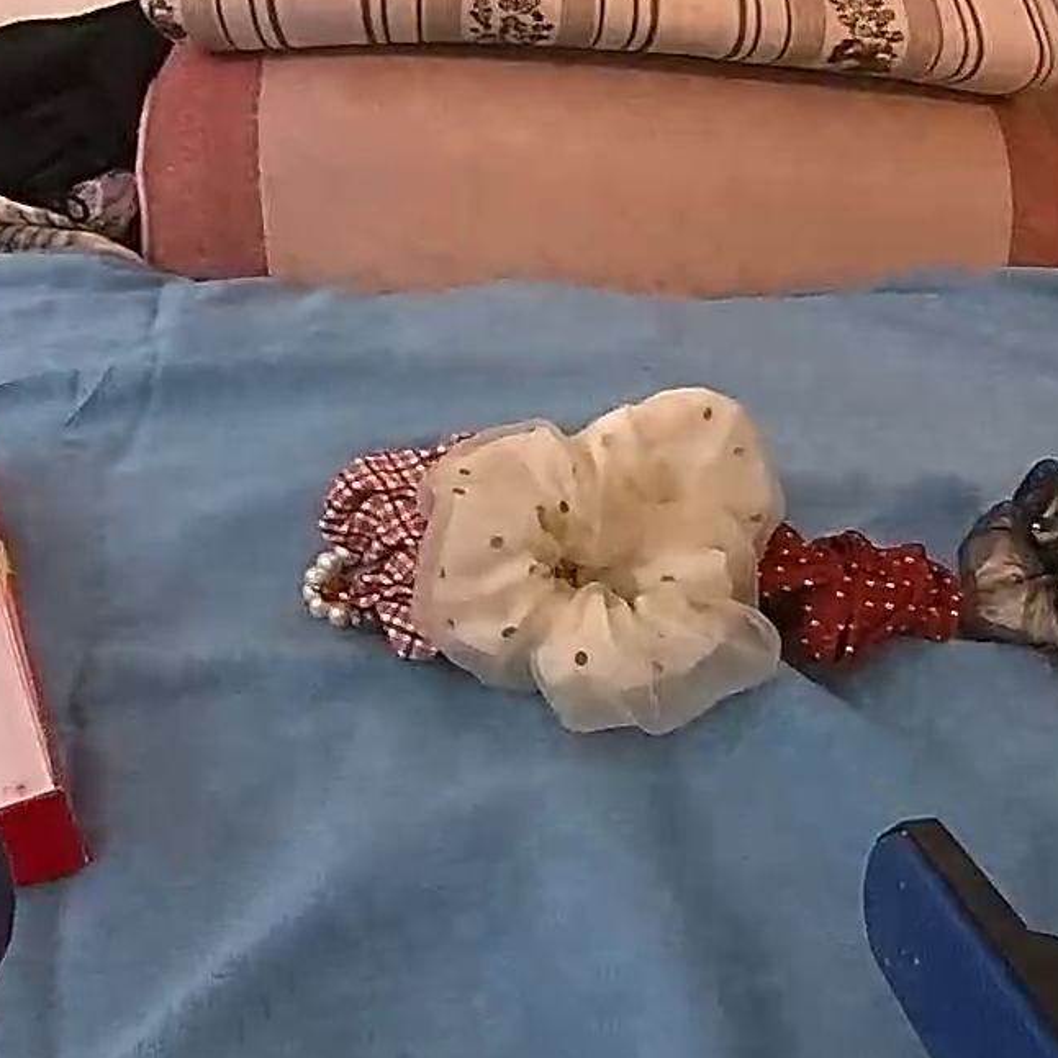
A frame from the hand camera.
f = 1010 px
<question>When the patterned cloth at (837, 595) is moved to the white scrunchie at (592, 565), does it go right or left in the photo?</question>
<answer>left</answer>
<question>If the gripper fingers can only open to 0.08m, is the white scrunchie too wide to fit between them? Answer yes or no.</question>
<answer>yes</answer>
